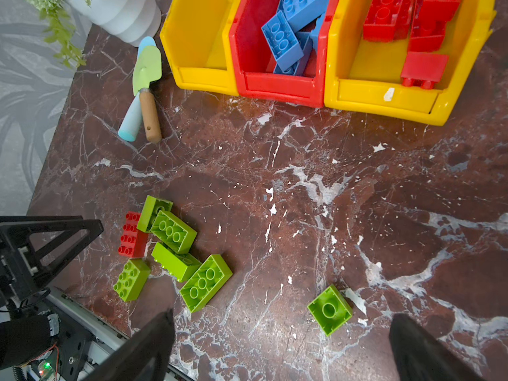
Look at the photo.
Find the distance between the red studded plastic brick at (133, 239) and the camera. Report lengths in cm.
33.5 centimeters
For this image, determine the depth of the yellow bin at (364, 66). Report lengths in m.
0.269 meters
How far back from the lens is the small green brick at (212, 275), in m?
0.282 meters
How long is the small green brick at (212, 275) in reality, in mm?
72 millimeters
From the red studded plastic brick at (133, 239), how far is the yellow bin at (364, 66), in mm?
392 millimeters
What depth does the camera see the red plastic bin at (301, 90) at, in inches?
10.1 inches
